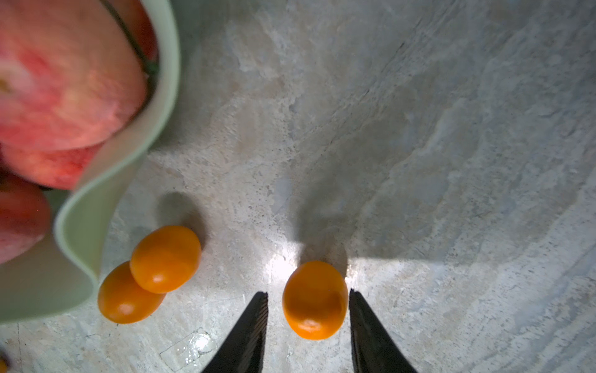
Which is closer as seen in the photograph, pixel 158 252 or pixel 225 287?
pixel 158 252

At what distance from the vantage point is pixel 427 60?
0.087 m

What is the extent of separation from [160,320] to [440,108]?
0.216 metres

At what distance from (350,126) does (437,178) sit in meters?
0.046

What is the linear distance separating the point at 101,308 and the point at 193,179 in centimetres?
8.3

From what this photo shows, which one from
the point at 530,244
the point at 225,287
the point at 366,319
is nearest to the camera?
the point at 366,319

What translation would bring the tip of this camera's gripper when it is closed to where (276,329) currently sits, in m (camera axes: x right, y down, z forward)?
(-0.019, 0.037, 0.040)

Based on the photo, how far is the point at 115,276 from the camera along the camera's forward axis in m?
0.118

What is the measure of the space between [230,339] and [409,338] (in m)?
0.104

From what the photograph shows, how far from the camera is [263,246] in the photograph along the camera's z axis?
12.2 cm

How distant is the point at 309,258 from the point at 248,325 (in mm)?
51

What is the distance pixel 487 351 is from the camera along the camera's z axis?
112 millimetres

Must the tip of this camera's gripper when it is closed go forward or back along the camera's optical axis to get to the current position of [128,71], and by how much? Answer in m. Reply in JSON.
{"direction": "back", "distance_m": 0.040}

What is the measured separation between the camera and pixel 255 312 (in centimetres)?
7.9

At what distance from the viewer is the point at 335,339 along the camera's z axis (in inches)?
5.04

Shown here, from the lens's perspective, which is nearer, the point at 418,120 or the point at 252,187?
the point at 418,120

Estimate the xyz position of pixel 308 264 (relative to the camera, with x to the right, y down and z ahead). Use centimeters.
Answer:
(0.1, 3.8, 10.6)

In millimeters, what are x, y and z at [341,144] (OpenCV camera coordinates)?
(17, -18, 101)

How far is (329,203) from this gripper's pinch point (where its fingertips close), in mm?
45

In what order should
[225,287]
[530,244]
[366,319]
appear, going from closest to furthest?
[366,319] < [530,244] < [225,287]

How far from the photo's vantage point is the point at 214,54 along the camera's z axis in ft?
0.335

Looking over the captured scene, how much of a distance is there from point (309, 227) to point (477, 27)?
108mm

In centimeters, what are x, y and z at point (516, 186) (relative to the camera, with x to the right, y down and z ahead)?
(9.2, 0.1, 9.2)

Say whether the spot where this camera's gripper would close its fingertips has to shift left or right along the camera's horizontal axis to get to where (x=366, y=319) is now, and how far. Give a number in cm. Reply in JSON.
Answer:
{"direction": "right", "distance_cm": 2.3}

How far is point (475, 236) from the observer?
0.326 feet

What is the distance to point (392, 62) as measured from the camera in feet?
0.294
